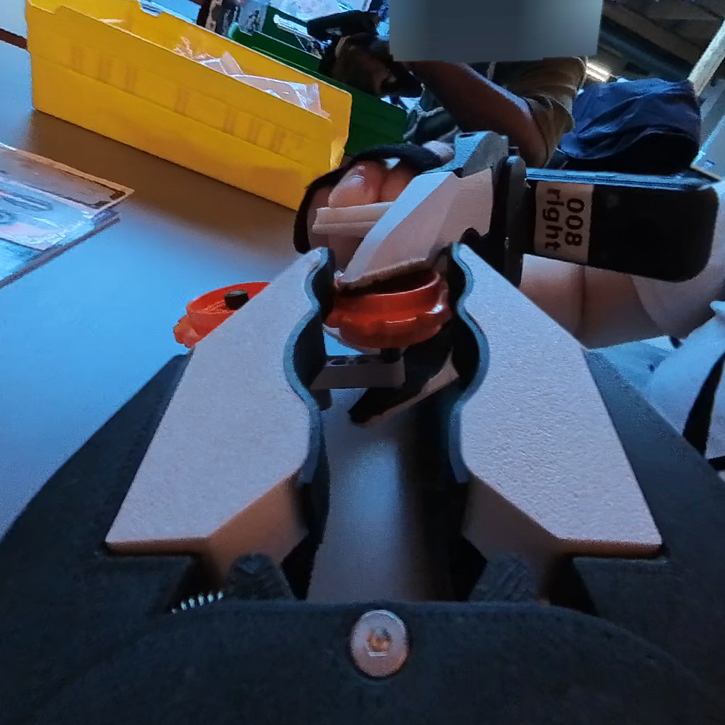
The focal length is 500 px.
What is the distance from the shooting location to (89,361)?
0.859ft

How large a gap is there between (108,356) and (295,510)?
0.751 feet

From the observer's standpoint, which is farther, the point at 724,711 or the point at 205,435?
the point at 205,435

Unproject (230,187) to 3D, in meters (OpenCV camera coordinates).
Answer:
(-0.132, -0.180, 0.491)

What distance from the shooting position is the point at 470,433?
0.079 m

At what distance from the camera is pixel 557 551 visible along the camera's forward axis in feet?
0.213

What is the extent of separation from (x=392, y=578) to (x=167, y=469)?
0.177 metres

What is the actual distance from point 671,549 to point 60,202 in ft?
1.333

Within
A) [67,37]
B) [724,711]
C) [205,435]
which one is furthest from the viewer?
[67,37]

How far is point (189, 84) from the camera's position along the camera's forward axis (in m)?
0.429

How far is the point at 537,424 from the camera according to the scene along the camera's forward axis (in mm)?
79

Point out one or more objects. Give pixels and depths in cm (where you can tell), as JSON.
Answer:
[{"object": "large orange gear", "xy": [385, 313], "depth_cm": 13.0}, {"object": "green bin", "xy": [379, 115], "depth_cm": 72.7}, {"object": "yellow bin", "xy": [186, 83], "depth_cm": 42.9}, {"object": "dark table", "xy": [71, 345], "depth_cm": 26.5}, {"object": "loose orange gear", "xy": [218, 303]}, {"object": "grey beam", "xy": [360, 371], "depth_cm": 14.9}]

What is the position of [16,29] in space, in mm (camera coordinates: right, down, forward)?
(-466, -456, 648)

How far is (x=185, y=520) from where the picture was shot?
7.1cm

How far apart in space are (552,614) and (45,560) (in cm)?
6.1

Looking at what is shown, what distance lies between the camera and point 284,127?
0.446 m

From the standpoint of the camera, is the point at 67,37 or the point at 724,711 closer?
the point at 724,711

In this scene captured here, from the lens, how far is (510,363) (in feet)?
0.296
